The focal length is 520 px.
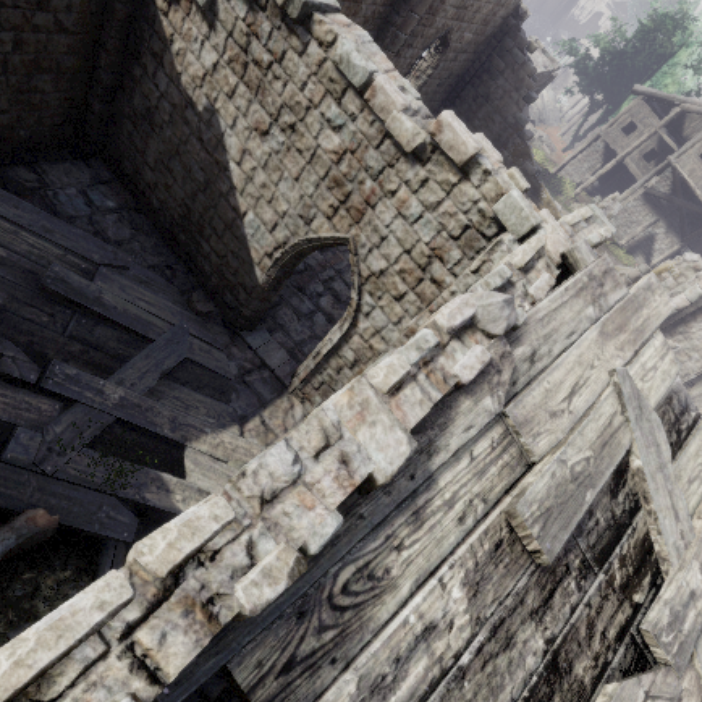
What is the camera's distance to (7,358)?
28.7 ft

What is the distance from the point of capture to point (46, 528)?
25.0 ft

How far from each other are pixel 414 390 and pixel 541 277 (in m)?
3.38

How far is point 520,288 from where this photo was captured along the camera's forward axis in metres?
6.57

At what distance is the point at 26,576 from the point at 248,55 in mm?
9361

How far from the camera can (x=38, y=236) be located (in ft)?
35.3

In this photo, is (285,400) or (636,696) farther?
(285,400)

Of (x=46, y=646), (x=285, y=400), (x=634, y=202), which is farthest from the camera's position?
(x=634, y=202)

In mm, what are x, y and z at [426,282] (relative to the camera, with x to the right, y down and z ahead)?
(1339, -1182, 9264)

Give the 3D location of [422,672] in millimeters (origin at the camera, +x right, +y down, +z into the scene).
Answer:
(589, 2623, 4020)

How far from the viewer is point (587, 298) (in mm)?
6858

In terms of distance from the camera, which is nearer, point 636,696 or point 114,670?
point 114,670

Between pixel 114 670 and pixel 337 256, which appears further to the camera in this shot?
pixel 337 256

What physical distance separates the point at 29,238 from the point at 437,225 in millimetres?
8063

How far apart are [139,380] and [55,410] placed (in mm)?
1631

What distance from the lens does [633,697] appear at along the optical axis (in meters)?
4.79

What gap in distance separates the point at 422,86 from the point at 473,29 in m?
2.83

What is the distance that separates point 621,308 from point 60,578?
9.30m

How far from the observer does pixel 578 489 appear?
5334mm

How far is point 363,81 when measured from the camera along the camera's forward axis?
846cm

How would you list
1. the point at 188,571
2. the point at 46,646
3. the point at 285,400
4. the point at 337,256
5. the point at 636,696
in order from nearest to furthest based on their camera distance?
the point at 46,646 → the point at 188,571 → the point at 636,696 → the point at 285,400 → the point at 337,256

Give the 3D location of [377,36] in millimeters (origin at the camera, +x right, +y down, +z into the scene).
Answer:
(907, -10376, 18076)

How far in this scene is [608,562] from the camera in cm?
549
